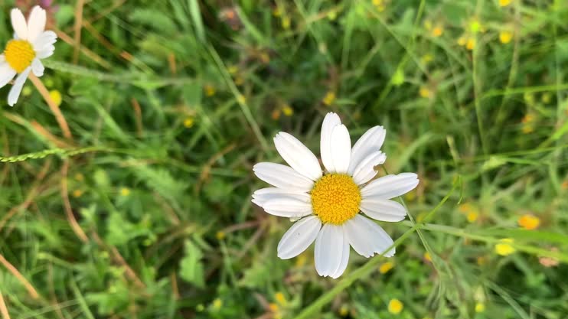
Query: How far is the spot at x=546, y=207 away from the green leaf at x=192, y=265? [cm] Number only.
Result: 11.2
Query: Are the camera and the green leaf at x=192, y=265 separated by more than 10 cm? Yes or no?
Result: Yes.
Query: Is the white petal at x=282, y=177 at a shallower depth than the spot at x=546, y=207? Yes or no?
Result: Yes.
